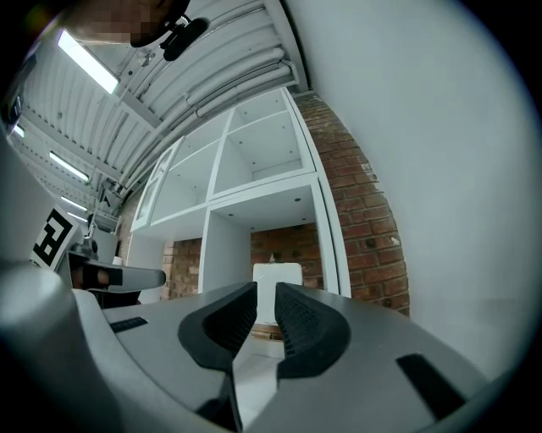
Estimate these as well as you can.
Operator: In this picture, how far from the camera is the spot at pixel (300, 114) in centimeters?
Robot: around 35.0 centimetres
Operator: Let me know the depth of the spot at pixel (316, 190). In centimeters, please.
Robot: around 23.2 centimetres
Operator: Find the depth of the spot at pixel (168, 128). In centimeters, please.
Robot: around 112.1 centimetres
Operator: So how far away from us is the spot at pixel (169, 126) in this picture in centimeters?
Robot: around 109.3 centimetres
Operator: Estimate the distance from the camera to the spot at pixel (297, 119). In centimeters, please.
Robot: around 34.4 centimetres
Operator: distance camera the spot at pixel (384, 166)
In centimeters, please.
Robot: around 41.3 centimetres
